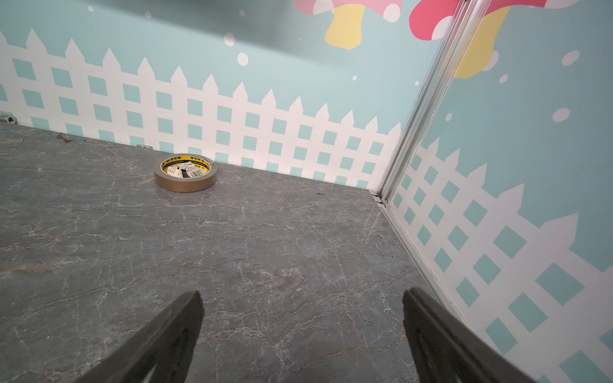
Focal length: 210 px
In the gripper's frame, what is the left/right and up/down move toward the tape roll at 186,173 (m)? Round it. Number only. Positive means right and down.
[-0.21, 0.07]
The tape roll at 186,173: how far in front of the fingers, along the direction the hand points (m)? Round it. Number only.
0.29
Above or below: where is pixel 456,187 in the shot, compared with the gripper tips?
above
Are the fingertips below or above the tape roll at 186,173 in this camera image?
below
